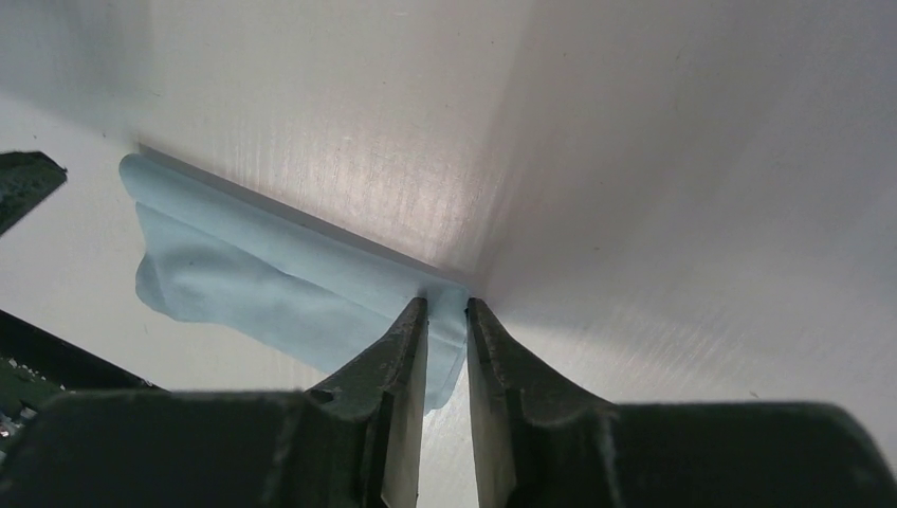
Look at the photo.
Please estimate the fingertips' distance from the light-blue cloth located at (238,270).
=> Approx. 3.3 inches
